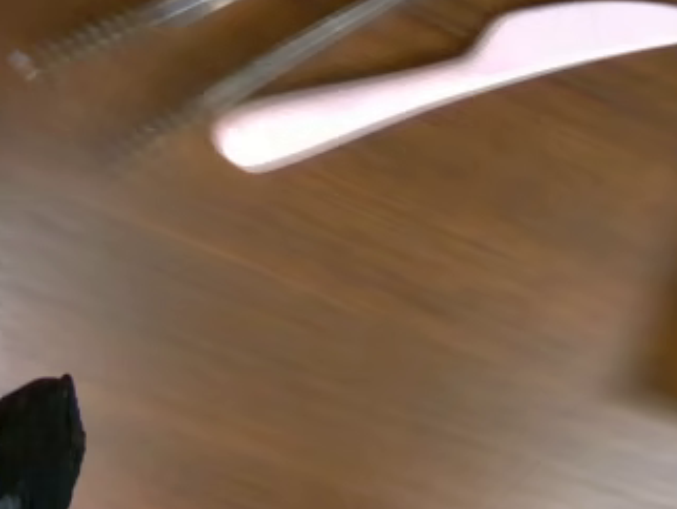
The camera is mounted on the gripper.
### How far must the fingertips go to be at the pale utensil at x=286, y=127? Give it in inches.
around 6.6 inches

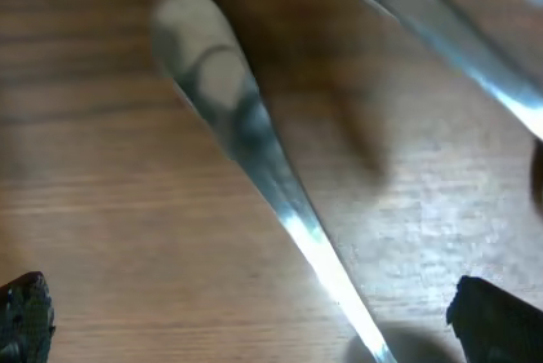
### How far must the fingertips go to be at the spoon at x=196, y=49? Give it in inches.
around 2.4 inches

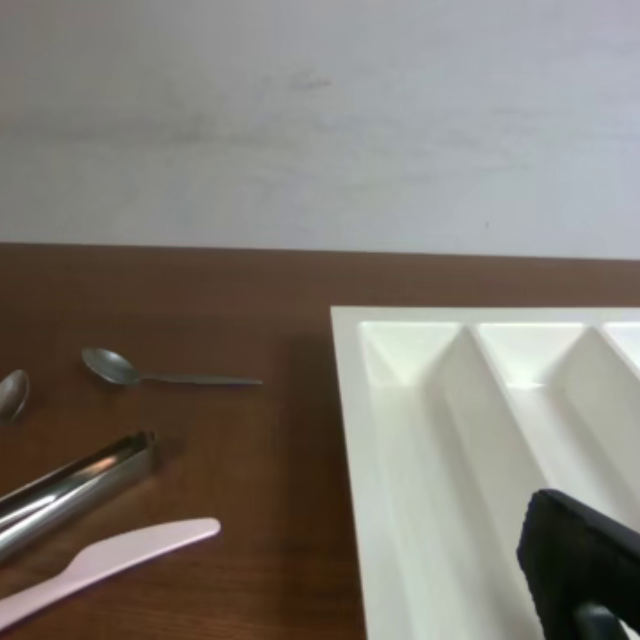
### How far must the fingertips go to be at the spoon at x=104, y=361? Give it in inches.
around 13.6 inches

